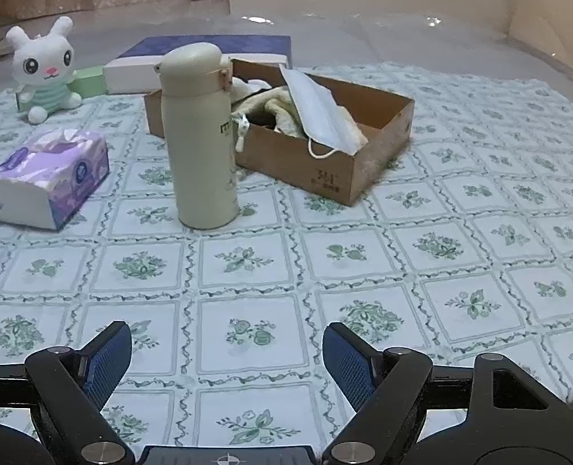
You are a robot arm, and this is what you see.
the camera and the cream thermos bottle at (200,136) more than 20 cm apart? Yes
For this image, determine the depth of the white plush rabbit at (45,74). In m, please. 0.615
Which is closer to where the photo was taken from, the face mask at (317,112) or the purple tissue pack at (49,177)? purple tissue pack
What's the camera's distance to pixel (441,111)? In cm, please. 69.7
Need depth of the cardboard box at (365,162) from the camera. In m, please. 0.472
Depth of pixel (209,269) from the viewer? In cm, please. 38.2
